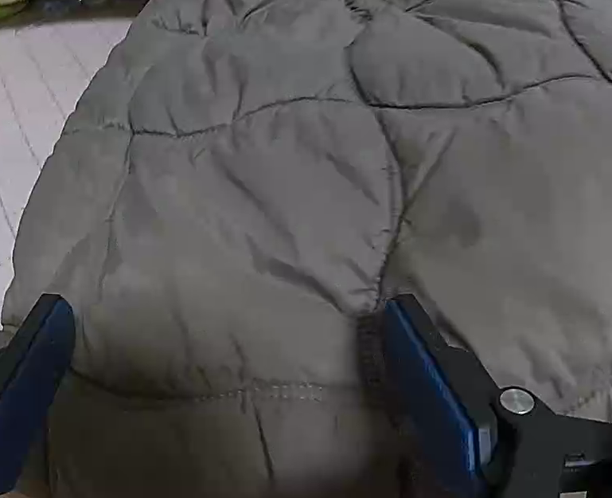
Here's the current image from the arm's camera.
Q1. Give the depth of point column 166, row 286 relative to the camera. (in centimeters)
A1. about 13.2 centimeters

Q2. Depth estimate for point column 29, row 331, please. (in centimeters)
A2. about 9.5 centimeters

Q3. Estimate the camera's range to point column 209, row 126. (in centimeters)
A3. about 16.8 centimeters

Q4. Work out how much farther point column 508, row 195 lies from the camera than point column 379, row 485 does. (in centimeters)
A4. about 2.0 centimeters

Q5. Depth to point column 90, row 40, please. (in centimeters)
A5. about 40.3 centimeters

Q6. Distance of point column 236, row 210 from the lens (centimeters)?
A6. about 14.6 centimeters

